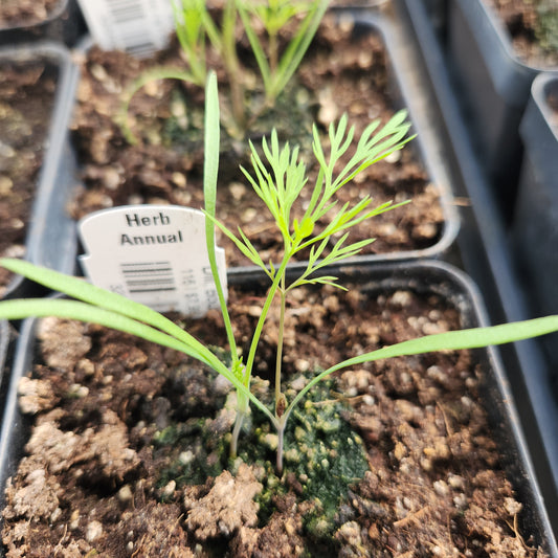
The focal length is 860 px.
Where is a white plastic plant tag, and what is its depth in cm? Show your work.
Position in the image: (152, 257)
Edge pixels: (77, 225), (225, 286)
Size in the image = √((225 - 77)² + (286 - 225)²) = 160 px
True size ≈ 2.7 cm
Distance = focal length × true size / size in the image = 860 × 2.7 / 160 = 14.5 cm
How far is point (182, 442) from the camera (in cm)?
14.0
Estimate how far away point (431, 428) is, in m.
0.143
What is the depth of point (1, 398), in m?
0.145
